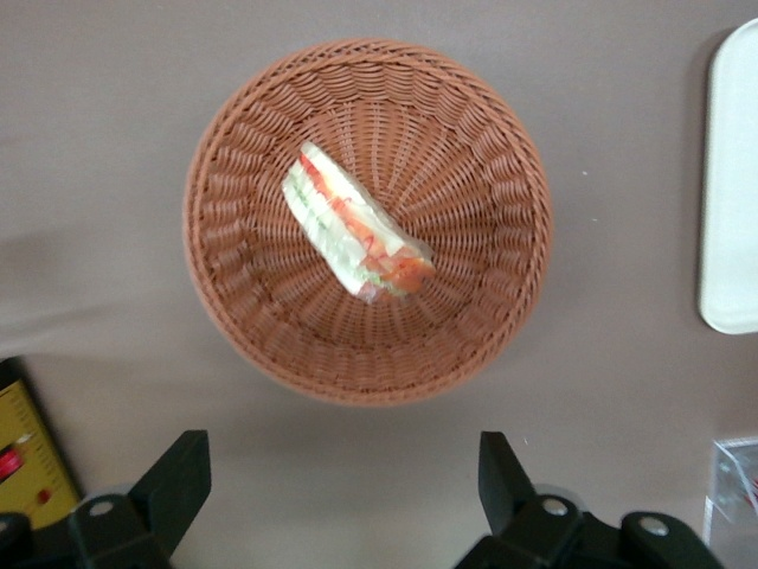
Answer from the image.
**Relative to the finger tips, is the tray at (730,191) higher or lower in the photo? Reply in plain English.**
The tray at (730,191) is higher in the photo.

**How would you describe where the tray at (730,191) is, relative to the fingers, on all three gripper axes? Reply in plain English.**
Estimate: 0.317 m to the right, 0.098 m up and 0.253 m forward.

